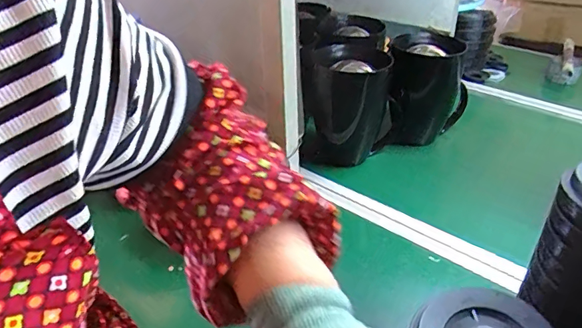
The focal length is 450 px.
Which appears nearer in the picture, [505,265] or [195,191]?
[195,191]

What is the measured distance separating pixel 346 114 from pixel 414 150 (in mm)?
199

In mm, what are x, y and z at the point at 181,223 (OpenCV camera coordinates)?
(-77, 42, 323)

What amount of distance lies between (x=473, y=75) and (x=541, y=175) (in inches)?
17.74

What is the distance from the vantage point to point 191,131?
0.326 m

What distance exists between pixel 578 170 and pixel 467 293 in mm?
144

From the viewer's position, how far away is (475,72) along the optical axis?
44.22 inches

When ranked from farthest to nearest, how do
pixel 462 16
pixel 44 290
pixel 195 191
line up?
pixel 462 16, pixel 195 191, pixel 44 290

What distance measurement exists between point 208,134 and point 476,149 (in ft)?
2.268

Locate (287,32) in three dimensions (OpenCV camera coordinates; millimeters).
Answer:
(-4, -182, 622)

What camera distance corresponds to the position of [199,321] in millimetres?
588

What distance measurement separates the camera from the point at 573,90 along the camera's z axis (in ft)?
3.454

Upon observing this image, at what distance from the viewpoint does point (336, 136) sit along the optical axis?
2.602ft

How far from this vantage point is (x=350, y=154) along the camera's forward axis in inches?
32.11

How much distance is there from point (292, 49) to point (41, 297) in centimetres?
49.4

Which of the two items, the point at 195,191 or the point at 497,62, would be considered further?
the point at 497,62

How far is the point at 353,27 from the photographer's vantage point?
0.880 m

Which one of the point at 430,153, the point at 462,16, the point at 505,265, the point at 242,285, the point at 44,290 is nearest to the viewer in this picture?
the point at 44,290

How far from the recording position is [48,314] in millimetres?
213

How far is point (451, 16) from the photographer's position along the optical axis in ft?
3.383

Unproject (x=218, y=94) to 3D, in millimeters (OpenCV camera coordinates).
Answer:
(-53, -51, 335)

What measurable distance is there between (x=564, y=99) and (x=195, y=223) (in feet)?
3.553
